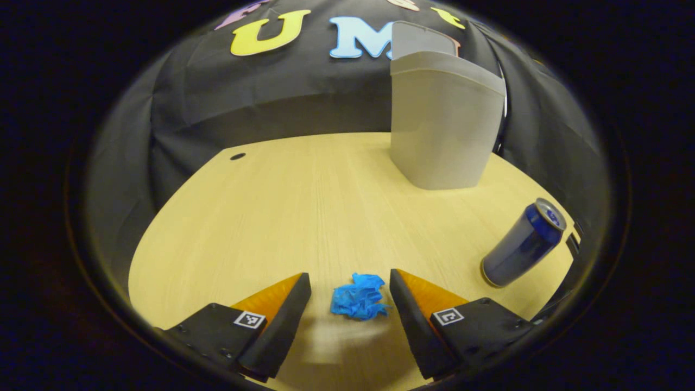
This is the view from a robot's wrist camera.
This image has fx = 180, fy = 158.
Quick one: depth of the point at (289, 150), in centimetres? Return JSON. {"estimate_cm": 53.1}
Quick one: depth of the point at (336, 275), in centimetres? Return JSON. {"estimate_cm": 19.0}
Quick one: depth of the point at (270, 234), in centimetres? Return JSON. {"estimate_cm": 24.2}
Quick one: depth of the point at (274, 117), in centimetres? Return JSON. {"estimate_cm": 59.3}
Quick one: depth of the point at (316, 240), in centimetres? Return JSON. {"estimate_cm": 23.6}
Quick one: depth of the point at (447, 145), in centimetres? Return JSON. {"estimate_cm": 26.6}
